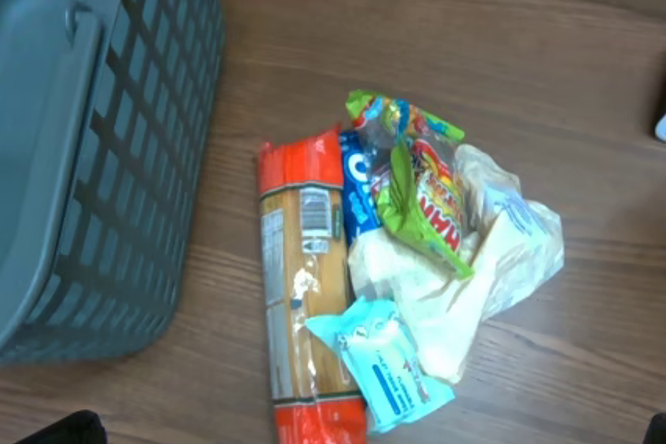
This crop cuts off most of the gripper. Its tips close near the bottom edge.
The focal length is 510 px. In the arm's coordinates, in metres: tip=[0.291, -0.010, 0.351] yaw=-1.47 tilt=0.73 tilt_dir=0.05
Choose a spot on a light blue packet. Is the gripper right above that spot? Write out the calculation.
Light blue packet: at (382, 363)
Going straight down, the gripper lands at: (347, 411)
Offset right in the picture ≈ 0.027 m
Offset up in the picture ≈ 0.036 m
Picture right, in the arm's axes = (cos(yaw), sin(yaw)) = (cos(-1.47), sin(-1.47)) = (0.101, -0.995)
Picture up, in the arm's axes = (-sin(yaw), cos(yaw)) = (0.995, 0.101)
Move = offset right × picture right + offset up × picture up = 0.027 × (0.101, -0.995) + 0.036 × (0.995, 0.101) = (0.039, -0.023) m
Target = tip + move = (0.291, -0.010) + (0.039, -0.023) = (0.330, -0.033) m
Length of the move = √(0.039² + (-0.023)²) = 0.045 m
Lined up (within 0.02 m)? 0.045 ≥ 0.02, so no
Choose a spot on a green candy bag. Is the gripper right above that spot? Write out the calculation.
Green candy bag: at (424, 191)
Going straight down, the gripper lands at: (347, 411)
Offset right in the picture ≈ 0.057 m
Offset up in the picture ≈ 0.166 m
Picture right, in the arm's axes = (cos(yaw), sin(yaw)) = (cos(-1.47), sin(-1.47)) = (0.101, -0.995)
Picture up, in the arm's axes = (-sin(yaw), cos(yaw)) = (0.995, 0.101)
Move = offset right × picture right + offset up × picture up = 0.057 × (0.101, -0.995) + 0.166 × (0.995, 0.101) = (0.171, -0.040) m
Target = tip + move = (0.291, -0.010) + (0.171, -0.040) = (0.462, -0.050) m
Length of the move = √(0.171² + (-0.040)²) = 0.176 m
Lined up (within 0.02 m)? 0.176 ≥ 0.02, so no
